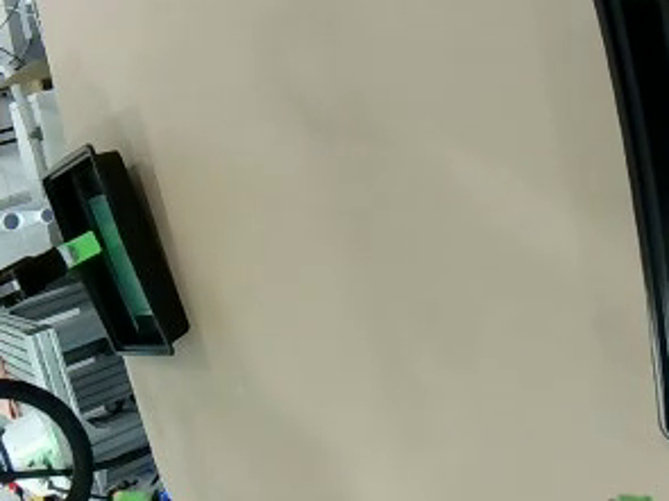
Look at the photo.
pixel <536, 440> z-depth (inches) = 15.9
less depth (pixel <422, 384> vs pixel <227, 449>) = pixel <422, 384>
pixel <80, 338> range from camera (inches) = 69.7
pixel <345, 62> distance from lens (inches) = 17.3
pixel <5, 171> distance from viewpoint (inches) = 122.6
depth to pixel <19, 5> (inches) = 123.1
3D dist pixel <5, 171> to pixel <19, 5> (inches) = 27.6
